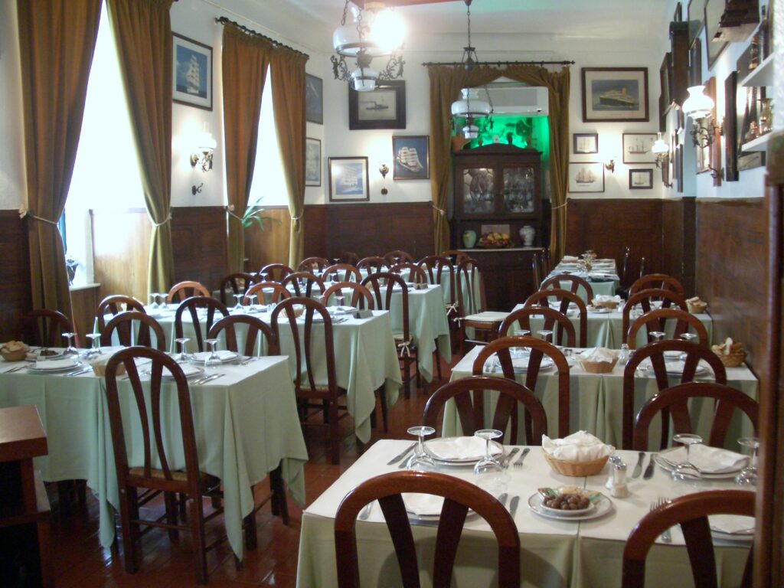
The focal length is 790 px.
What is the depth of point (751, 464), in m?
2.029
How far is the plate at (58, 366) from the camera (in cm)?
367.4
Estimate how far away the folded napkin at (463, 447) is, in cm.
214.5
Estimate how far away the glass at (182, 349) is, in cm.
392.7
